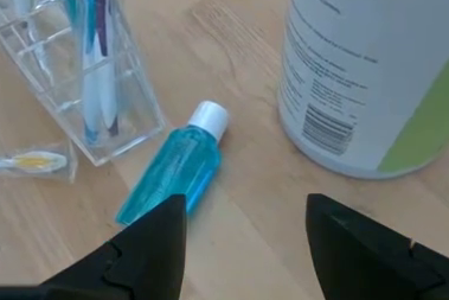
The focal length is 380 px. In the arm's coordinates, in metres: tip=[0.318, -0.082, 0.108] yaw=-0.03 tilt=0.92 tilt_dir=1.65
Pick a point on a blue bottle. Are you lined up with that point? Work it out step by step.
Blue bottle: at (181, 168)
Where the gripper would land if lowered straight down: (259, 287)
Error right in the image: about -0.040 m
Error up in the image: about 0.064 m
Image right, in the arm's axes = (cos(yaw), sin(yaw)) = (cos(-0.03), sin(-0.03)) = (1.000, -0.030)
Image up, in the arm's axes = (-sin(yaw), cos(yaw)) = (0.030, 1.000)
Move = error right * image right + error up * image up = -0.040 * (1.000, -0.030) + 0.064 * (0.030, 1.000) = (-0.038, 0.065) m
Goal = tip + move = (0.318, -0.082) + (-0.038, 0.065) = (0.280, -0.017) m
Distance to move = sqrt((-0.038)^2 + 0.065^2) = 0.075 m
Lined up (within 0.02 m)? 0.075 >= 0.02, so no
